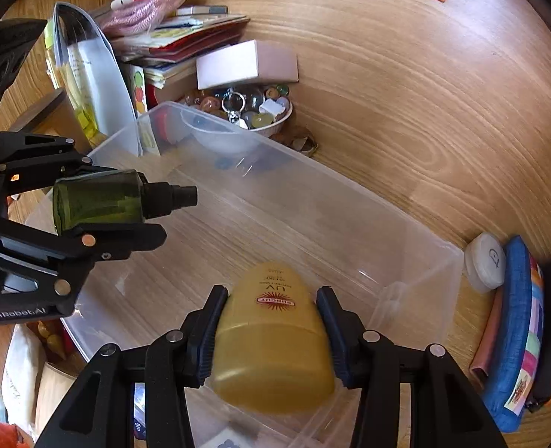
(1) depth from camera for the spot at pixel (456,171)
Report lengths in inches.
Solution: 6.9 in
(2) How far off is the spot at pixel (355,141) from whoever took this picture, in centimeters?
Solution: 22.8 cm
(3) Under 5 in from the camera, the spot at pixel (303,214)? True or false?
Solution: false
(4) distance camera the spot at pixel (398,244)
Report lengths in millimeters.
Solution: 134 mm
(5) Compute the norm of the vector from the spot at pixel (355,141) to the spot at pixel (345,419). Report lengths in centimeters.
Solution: 25.6 cm
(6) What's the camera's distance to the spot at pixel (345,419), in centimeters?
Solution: 11.4 cm
